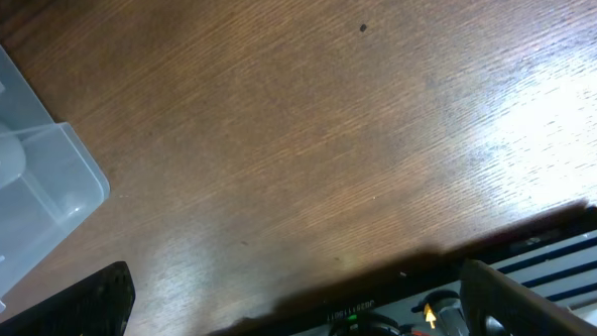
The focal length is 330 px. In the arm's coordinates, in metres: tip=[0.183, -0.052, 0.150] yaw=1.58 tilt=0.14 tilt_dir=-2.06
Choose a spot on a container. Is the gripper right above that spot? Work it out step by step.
Container: pixel (37, 181)
Where the gripper would land: (317, 131)
Error right in the picture: about -0.250 m
Error up in the picture: about -0.058 m
Picture right, in the arm's axes = (cos(yaw), sin(yaw)) = (cos(1.58), sin(1.58)) = (-0.009, 1.000)
Picture up, in the arm's axes = (-sin(yaw), cos(yaw)) = (-1.000, -0.009)
Move = error right * picture right + error up * picture up = -0.250 * (-0.009, 1.000) + (-0.058) * (-1.000, -0.009) = (0.060, -0.249) m
Goal = tip + move = (0.183, -0.052) + (0.060, -0.249) = (0.243, -0.301) m
Distance to move = sqrt(0.060^2 + (-0.249)^2) = 0.256 m
Lined up (within 0.02 m)? 0.256 >= 0.02, so no
